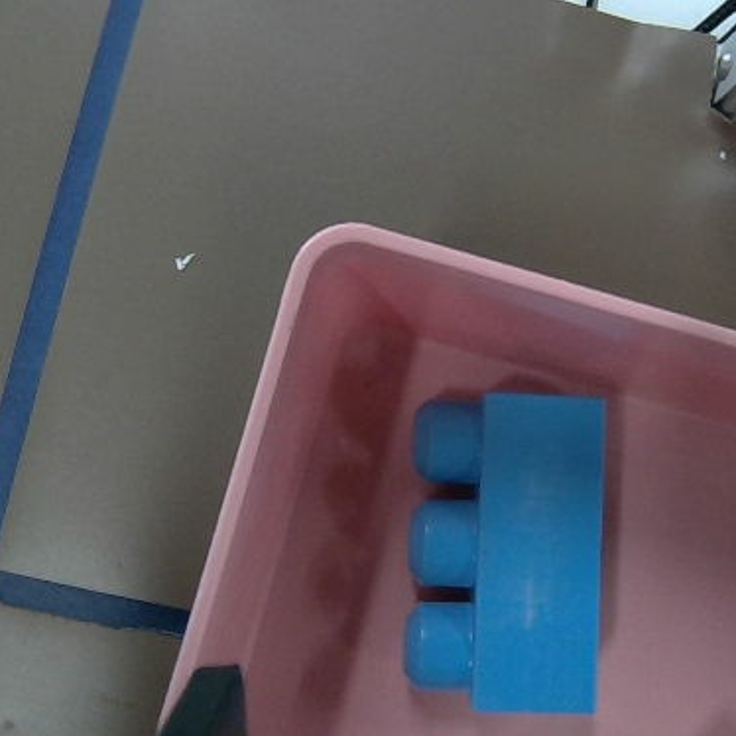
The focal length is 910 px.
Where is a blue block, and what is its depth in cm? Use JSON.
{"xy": [522, 544], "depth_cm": 27.5}
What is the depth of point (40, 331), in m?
0.299
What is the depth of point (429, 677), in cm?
27.4
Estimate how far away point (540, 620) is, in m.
0.273
